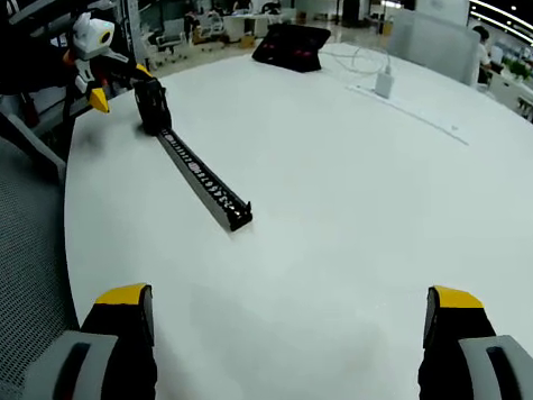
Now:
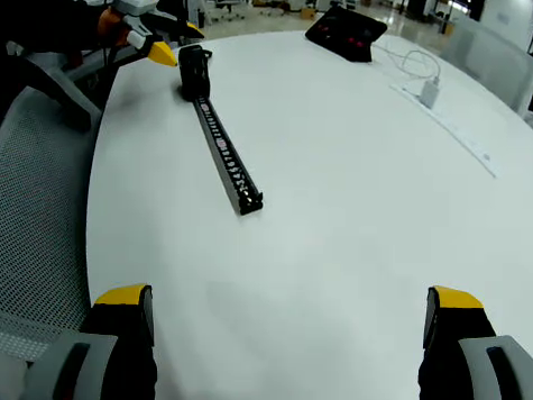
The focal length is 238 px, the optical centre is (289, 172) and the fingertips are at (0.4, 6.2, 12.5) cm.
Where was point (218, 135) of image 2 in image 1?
[189, 160]
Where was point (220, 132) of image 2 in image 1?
[190, 157]
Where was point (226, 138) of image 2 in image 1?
[198, 161]
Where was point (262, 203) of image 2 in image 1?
[251, 214]
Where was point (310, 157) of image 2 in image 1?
[285, 165]
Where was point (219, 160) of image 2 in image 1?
[195, 182]
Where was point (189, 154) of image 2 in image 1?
[162, 182]
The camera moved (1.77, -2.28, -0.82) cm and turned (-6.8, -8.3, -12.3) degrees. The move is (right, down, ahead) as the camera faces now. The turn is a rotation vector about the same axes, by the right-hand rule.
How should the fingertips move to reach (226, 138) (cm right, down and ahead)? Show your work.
In image 1: (198, 161)
Lens distortion: small
With the camera's turn undone = (198, 161) rotated by (6.8, 8.3, 12.3) degrees = (242, 118)
Disparity in y = 118 - 138 = -20 px
Pixels from centre = 118 - 172 = -54 px
Depth = (focal length · move down - pixels from centre · move ahead) / disparity = (238 · (-2.28) - (-54) · (-0.82)) / (-20) = (-542.64 - 44.28) / (-20) = -586.92 / (-20) = 29.3 cm
Right of the camera ≈ -8.0 cm
Down from the camera ≈ -4.3 cm
From the fingertips = (right, down, depth) - fingertips = (-8.0, -4.3, 29.3) - (0.4, 6.2, 12.5) = (-8.4, -10.5, 16.8) cm
If I closed now, would that point be between the fingertips? no
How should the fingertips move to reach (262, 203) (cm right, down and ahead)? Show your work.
In image 1: (251, 214)
Lens distortion: small
With the camera's turn undone = (251, 214) rotated by (6.8, 8.3, 12.3) degrees = (281, 180)
Disparity in y = 180 - 203 = -23 px
Pixels from centre = 180 - 172 = 8 px
Depth = (focal length · move down - pixels from centre · move ahead) / disparity = (238 · (-2.28) - 8 · (-0.82)) / (-23) = (-542.64 - (-6.56)) / (-23) = -536.08 / (-23) = 23.3 cm
Right of the camera = (x - centre x) · depth / focal length = (262 - 289) · 23.3 / 238 = -2.6 cm
Down from the camera = (y - centre y) · depth / focal length = (203 - 172) · 23.3 / 238 = 3.0 cm
From the fingertips = (right, down, depth) - fingertips = (-2.6, 3.0, 23.3) - (0.4, 6.2, 12.5) = (-3.0, -3.2, 10.8) cm
If I closed now, would that point be between the fingertips? no
